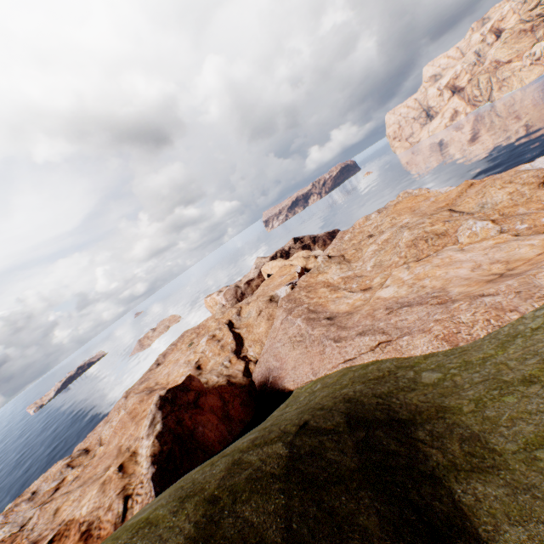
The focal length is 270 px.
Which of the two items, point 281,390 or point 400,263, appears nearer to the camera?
point 281,390

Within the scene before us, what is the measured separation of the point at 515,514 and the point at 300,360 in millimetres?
23665

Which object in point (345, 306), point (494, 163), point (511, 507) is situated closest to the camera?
point (511, 507)

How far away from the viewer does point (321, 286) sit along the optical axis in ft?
138

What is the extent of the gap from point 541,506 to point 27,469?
119 m

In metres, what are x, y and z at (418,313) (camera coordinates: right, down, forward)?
(11.84, 3.33, 21.97)

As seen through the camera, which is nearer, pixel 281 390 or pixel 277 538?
pixel 277 538

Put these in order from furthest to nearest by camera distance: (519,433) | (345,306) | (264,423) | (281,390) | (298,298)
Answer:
(298,298) > (345,306) > (281,390) > (264,423) > (519,433)

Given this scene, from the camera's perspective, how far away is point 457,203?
36062mm

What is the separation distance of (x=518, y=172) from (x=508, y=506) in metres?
38.3

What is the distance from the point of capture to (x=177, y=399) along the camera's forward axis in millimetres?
23312

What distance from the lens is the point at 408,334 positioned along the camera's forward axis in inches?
824

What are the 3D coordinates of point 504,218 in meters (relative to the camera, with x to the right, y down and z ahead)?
(23.41, -5.35, 27.39)

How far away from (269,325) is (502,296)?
99.4ft

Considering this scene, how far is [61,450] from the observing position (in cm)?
7738

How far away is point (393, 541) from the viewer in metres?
6.86

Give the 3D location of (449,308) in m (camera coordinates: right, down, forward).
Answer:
(12.93, 2.70, 19.84)

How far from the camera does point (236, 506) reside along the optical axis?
8055mm

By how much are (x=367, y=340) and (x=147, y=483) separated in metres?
18.0

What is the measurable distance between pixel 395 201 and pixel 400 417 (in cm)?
6884

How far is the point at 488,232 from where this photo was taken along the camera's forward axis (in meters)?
26.8

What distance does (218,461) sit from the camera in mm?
11531

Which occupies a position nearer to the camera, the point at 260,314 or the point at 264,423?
the point at 264,423
